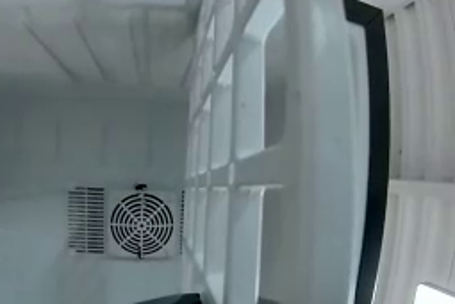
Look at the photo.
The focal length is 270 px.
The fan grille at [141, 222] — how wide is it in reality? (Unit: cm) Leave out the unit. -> 7.8
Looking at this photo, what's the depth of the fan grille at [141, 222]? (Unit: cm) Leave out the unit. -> 32.3
